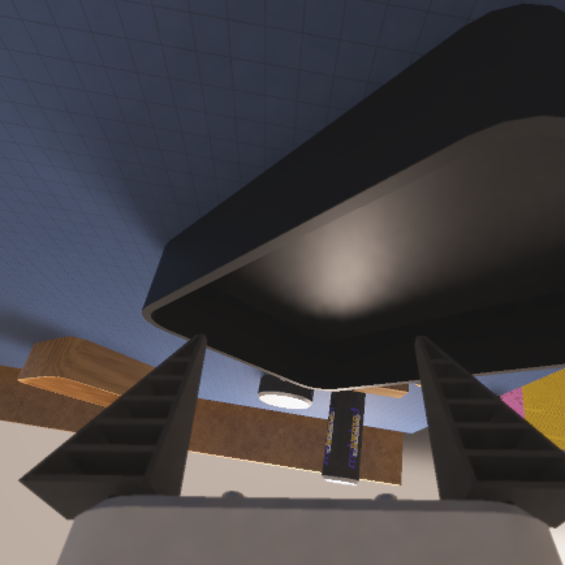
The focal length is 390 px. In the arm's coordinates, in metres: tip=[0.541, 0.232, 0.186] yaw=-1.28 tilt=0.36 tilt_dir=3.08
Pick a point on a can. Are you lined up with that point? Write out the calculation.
Can: pixel (284, 393)
Going straight down, the gripper lands at: (340, 135)
Error right in the image ≈ -0.047 m
Error up in the image ≈ -0.424 m
Image right, in the arm's axes = (cos(yaw), sin(yaw)) = (cos(-1.28), sin(-1.28)) = (0.287, -0.958)
Image up, in the arm's axes = (-sin(yaw), cos(yaw)) = (0.958, 0.287)
Move = error right × image right + error up × image up = -0.047 × (0.287, -0.958) + (-0.424) × (0.958, 0.287) = (-0.420, -0.077) m
Goal = tip + move = (0.541, 0.232) + (-0.420, -0.077) = (0.121, 0.155) m
Distance to move = √((-0.420)² + (-0.077)²) = 0.427 m
Lined up (within 0.02 m)? 0.427 ≥ 0.02, so no
